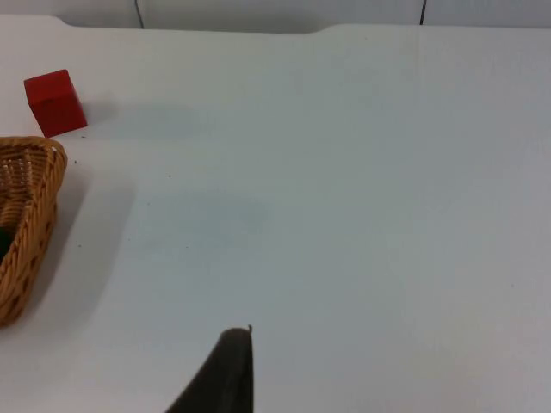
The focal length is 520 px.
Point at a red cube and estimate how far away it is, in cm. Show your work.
Position in the image: (56, 102)
Opposite edges: (44, 74), (64, 133)
Size in pixels = √((64 - 44)² + (133 - 74)²) = 62 px
Actual size ≈ 6.7 cm
Depth = focal length × actual size / size in pixels = 520 × 6.7 / 62 = 56.2 cm
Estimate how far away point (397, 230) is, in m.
0.492
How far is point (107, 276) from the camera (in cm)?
47.4
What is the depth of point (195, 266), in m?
0.477
